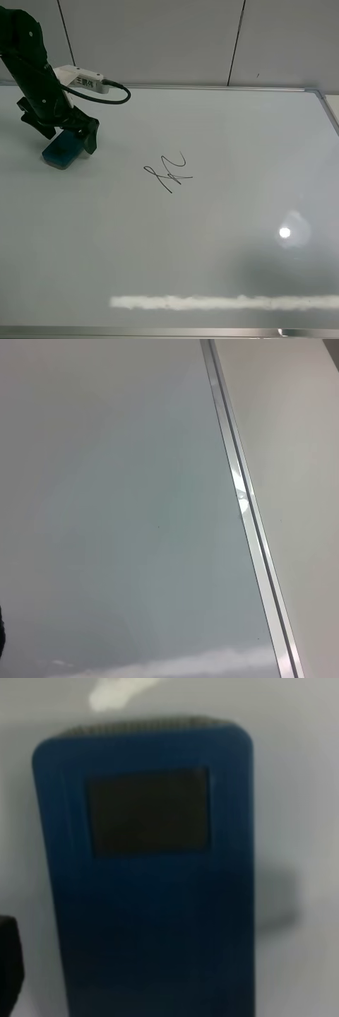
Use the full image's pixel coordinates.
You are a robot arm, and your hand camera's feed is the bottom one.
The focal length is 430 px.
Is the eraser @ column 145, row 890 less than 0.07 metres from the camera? No.
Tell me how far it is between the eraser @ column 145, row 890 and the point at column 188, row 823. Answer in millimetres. 21 millimetres.
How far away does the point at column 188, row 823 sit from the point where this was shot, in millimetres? 110 millimetres.
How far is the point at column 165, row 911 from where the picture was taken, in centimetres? 11.6 centimetres.
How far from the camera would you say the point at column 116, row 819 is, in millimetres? 110 millimetres.
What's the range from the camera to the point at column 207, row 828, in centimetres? 11.1 centimetres.
